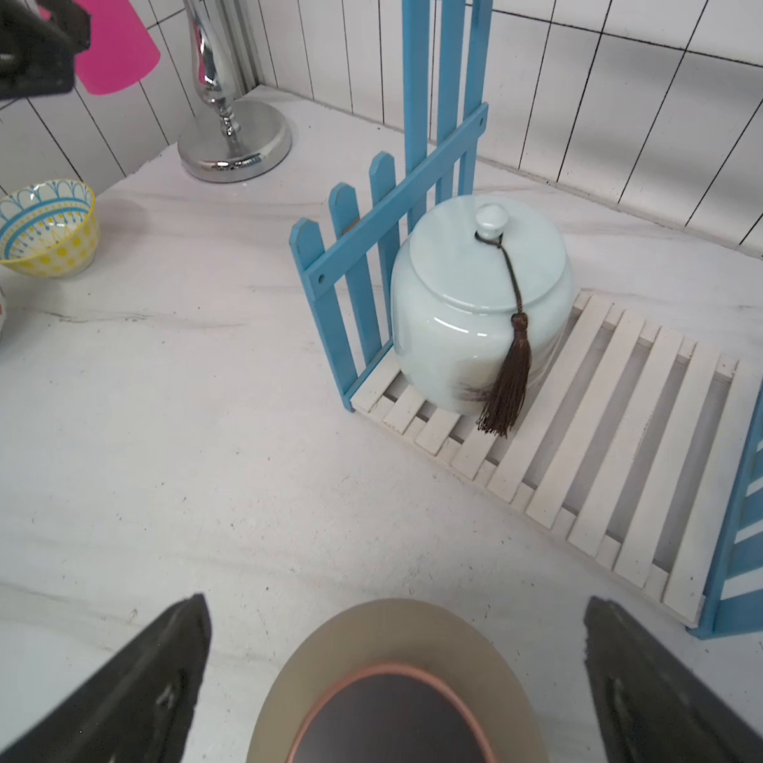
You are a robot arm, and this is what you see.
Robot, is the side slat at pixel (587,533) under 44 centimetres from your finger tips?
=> yep
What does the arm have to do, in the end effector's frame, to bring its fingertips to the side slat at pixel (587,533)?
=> 13.7 centimetres to the right; 14.0 centimetres down; 16.8 centimetres forward
